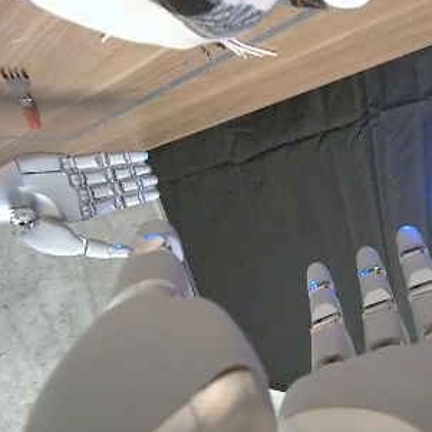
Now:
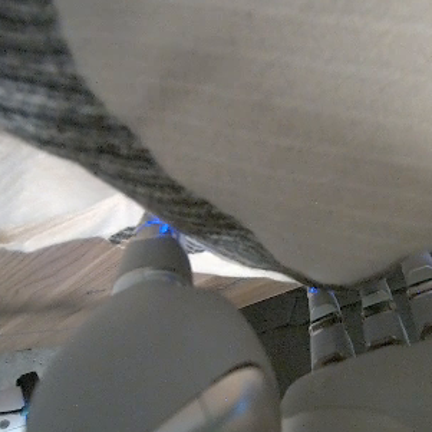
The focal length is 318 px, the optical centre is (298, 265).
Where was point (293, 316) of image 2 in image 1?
[234, 154]
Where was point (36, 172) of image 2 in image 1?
out of view
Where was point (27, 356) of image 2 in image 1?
out of view
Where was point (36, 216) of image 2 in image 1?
out of view
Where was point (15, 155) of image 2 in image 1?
out of view
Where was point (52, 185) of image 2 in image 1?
out of view
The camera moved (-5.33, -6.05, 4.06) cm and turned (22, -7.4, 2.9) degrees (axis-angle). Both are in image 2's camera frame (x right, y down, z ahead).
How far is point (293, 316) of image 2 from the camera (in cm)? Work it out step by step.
Same point in image 1: (234, 154)
Lens distortion: small, but non-square pixels can throw off triangulation
Estimated depth: about 94.7 cm
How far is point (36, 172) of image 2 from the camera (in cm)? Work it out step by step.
Same point in image 1: out of view, so can't triangulate
Estimated depth: about 13.0 cm
